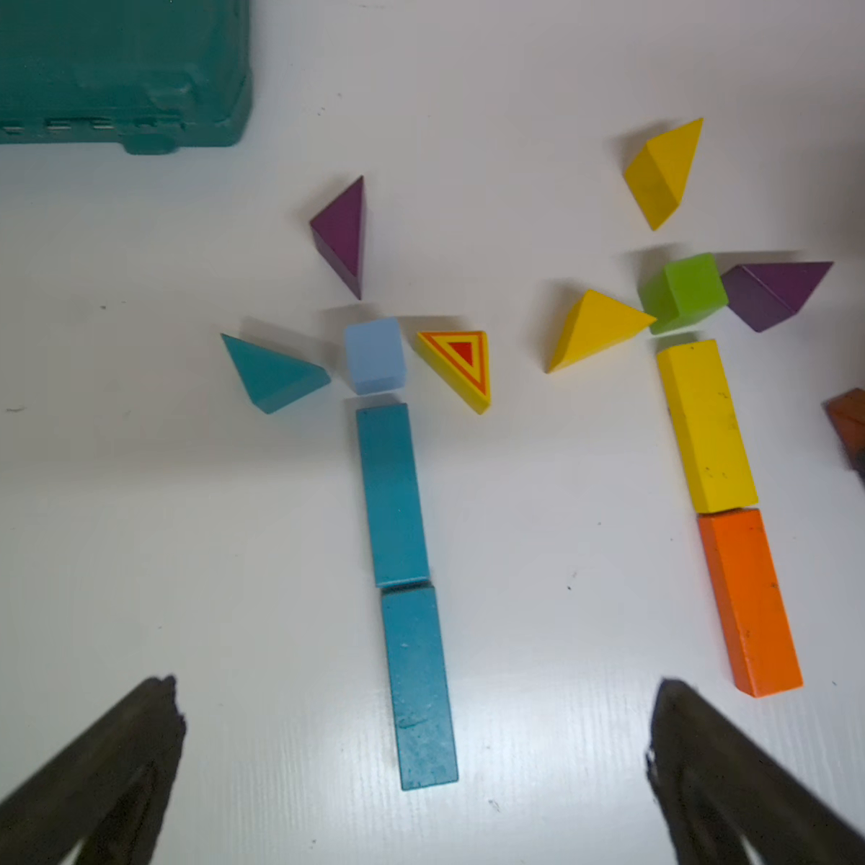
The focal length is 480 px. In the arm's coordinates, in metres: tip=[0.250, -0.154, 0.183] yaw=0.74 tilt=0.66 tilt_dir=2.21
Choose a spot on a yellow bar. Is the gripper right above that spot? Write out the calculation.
Yellow bar: at (706, 423)
Spot straight below the gripper: (392, 596)
Error right in the picture ≈ 0.177 m
Error up in the picture ≈ 0.087 m
Picture right, in the arm's axes = (cos(yaw), sin(yaw)) = (cos(0.74), sin(0.74)) = (0.738, 0.674)
Picture up, in the arm's axes = (-sin(yaw), cos(yaw)) = (-0.674, 0.738)
Move = error right × picture right + error up × picture up = 0.177 × (0.738, 0.674) + 0.087 × (-0.674, 0.738) = (0.072, 0.184) m
Target = tip + move = (0.250, -0.154) + (0.072, 0.184) = (0.322, 0.030) m
Distance to move = √(0.072² + 0.184²) = 0.198 m
Lined up (within 0.02 m)? 0.198 ≥ 0.02, so no
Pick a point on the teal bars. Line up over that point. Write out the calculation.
Teal bars: at (389, 493)
Spot straight below the gripper: (392, 596)
Error right in the picture ≈ -0.002 m
Error up in the picture ≈ 0.050 m
Picture right, in the arm's axes = (cos(yaw), sin(yaw)) = (cos(0.74), sin(0.74)) = (0.738, 0.674)
Picture up, in the arm's axes = (-sin(yaw), cos(yaw)) = (-0.674, 0.738)
Move = error right × picture right + error up × picture up = -0.002 × (0.738, 0.674) + 0.050 × (-0.674, 0.738) = (-0.035, 0.036) m
Target = tip + move = (0.250, -0.154) + (-0.035, 0.036) = (0.215, -0.118) m
Distance to move = √((-0.035)² + 0.036²) = 0.050 m
Lined up before moving (within 0.02 m)? 0.050 ≥ 0.02, so no
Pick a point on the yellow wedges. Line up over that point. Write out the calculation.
Yellow wedges: at (593, 330)
Spot straight below the gripper: (392, 596)
Error right in the picture ≈ 0.109 m
Error up in the picture ≈ 0.132 m
Picture right, in the arm's axes = (cos(yaw), sin(yaw)) = (cos(0.74), sin(0.74)) = (0.738, 0.674)
Picture up, in the arm's axes = (-sin(yaw), cos(yaw)) = (-0.674, 0.738)
Move = error right × picture right + error up × picture up = 0.109 × (0.738, 0.674) + 0.132 × (-0.674, 0.738) = (-0.009, 0.171) m
Target = tip + move = (0.250, -0.154) + (-0.009, 0.171) = (0.241, 0.017) m
Distance to move = √((-0.009)² + 0.171²) = 0.171 m
Lined up before moving (within 0.02 m)? 0.171 ≥ 0.02, so no
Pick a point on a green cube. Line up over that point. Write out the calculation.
Green cube: at (686, 287)
Spot straight below the gripper: (392, 596)
Error right in the picture ≈ 0.161 m
Error up in the picture ≈ 0.155 m
Picture right, in the arm's axes = (cos(yaw), sin(yaw)) = (cos(0.74), sin(0.74)) = (0.738, 0.674)
Picture up, in the arm's axes = (-sin(yaw), cos(yaw)) = (-0.674, 0.738)
Move = error right × picture right + error up × picture up = 0.161 × (0.738, 0.674) + 0.155 × (-0.674, 0.738) = (0.014, 0.223) m
Target = tip + move = (0.250, -0.154) + (0.014, 0.223) = (0.264, 0.069) m
Distance to move = √(0.014² + 0.223²) = 0.223 m
Lined up before moving (within 0.02 m)? 0.223 ≥ 0.02, so no
